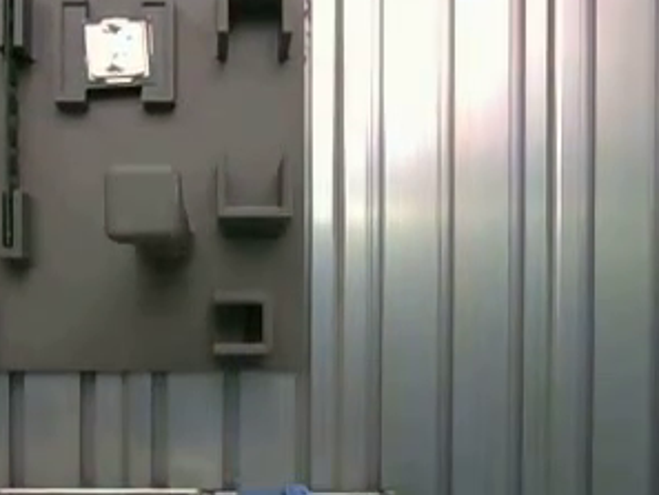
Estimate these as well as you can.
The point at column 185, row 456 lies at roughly 0.47 metres from the camera.
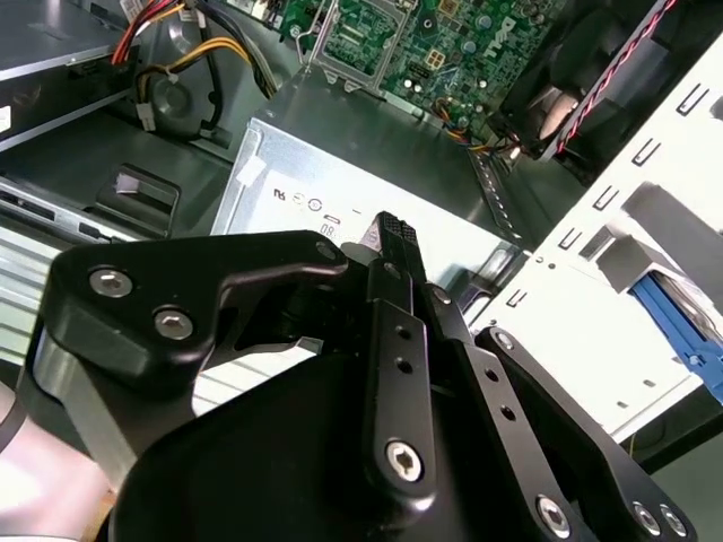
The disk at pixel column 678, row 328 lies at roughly 0.31 metres from the camera.
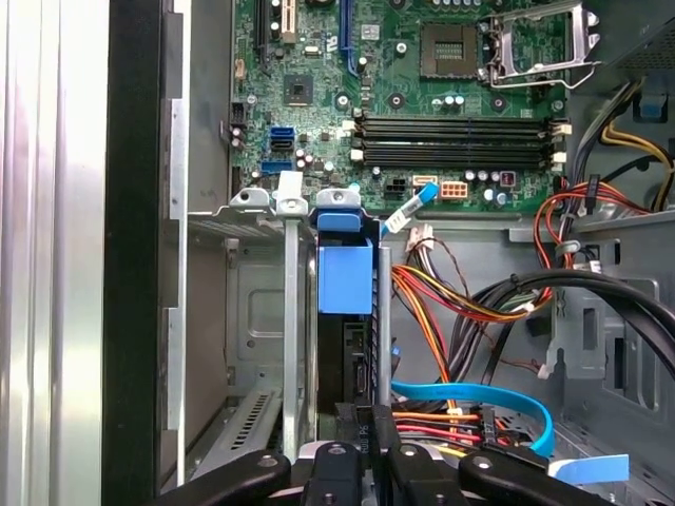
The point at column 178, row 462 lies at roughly 0.15 metres from the camera.
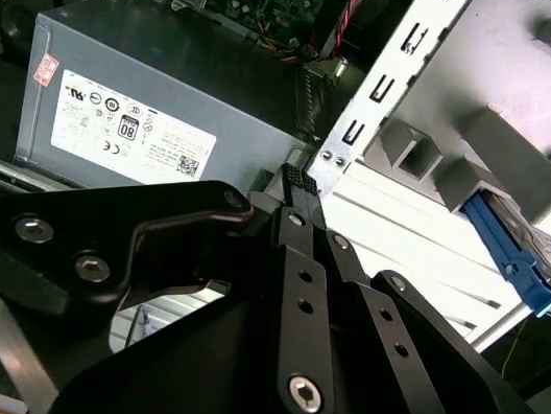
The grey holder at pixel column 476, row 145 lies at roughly 0.33 metres from the camera.
